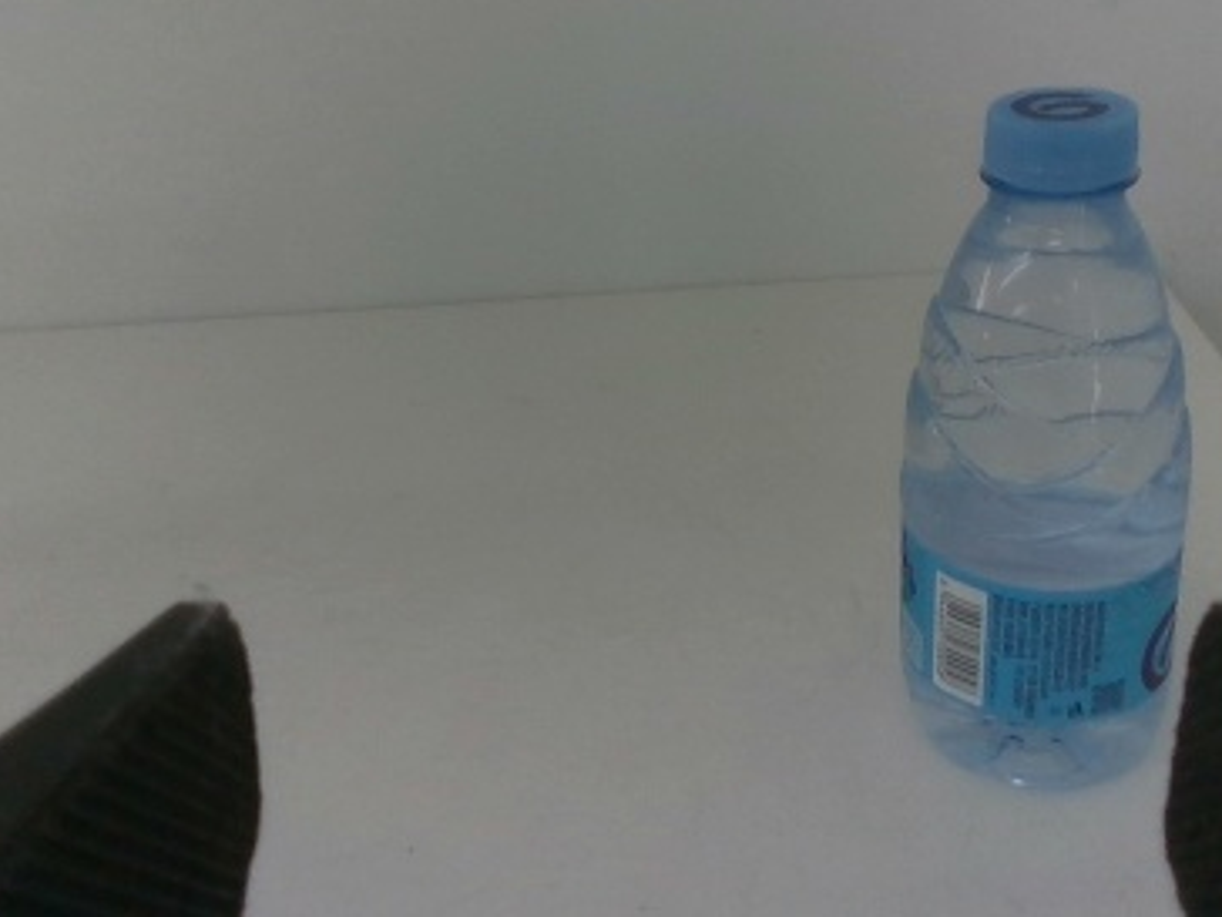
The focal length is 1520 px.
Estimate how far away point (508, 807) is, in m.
0.367
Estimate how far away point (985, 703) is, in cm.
35.5
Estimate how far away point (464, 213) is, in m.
0.642
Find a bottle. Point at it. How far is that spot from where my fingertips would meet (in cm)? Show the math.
Where the fingertips would meet: pixel (719, 713), depth ≈ 11.9 cm
Bottle: pixel (1049, 448), depth ≈ 33.6 cm
Forward = object depth − fingertip depth = 33.6 − 11.9 = 21.7 cm
Right of the fingertips ≈ 8.5 cm
Down from the fingertips ≈ -0.1 cm
Total distance = √(forward² + right² + down²) = √(21.7² + 8.5² + (-0.1)²) = 23.3 cm
